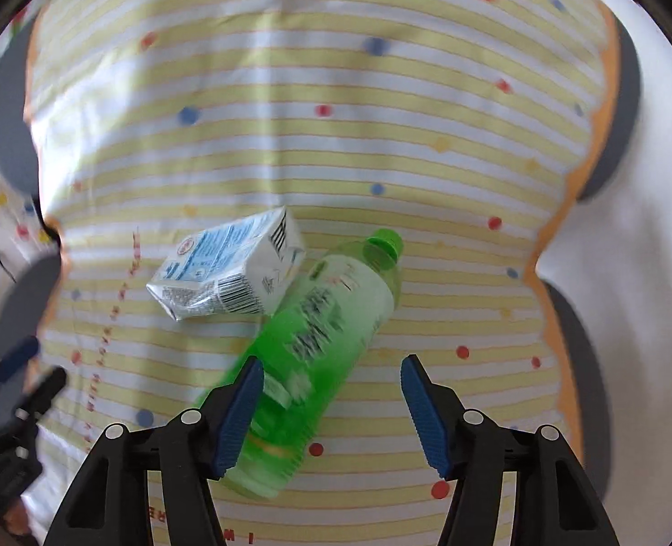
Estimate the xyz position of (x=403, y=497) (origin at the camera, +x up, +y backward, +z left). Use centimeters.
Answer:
(-15.7, -14.5, -4.9)

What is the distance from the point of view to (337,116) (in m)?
0.181

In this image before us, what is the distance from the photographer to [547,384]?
0.633ft

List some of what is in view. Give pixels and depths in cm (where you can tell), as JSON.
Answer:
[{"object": "crushed white-and-blue carton", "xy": [227, 271]}, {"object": "green plastic bottle", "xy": [316, 355], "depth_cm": 14.2}]

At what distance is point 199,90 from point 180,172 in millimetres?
76

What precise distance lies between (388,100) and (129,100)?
194 millimetres

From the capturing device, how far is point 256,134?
18.5 centimetres

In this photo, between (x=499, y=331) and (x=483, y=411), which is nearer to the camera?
(x=483, y=411)

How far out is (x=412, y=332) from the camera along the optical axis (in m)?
0.224

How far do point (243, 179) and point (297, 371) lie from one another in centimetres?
16.3

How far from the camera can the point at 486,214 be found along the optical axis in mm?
240

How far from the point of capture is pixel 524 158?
0.192 m

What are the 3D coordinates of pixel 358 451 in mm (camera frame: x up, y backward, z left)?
(-123, -165, -16)

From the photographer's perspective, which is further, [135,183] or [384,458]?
[135,183]

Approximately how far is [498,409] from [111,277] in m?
0.400

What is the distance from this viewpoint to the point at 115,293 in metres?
0.219

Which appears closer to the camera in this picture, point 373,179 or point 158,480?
point 158,480

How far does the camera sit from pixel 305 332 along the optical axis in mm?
146
